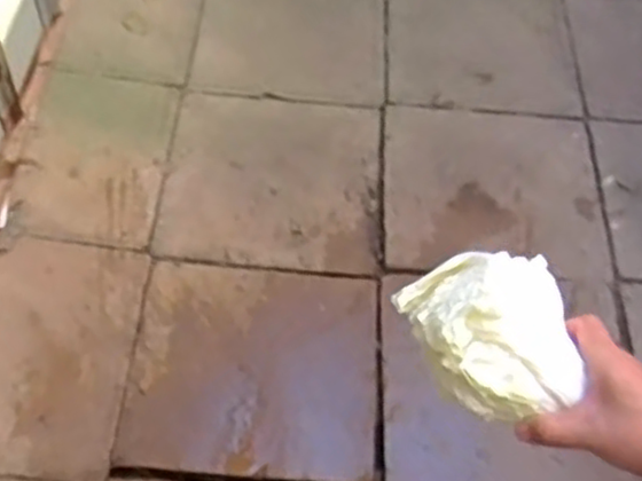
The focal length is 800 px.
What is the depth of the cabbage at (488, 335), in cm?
60.2
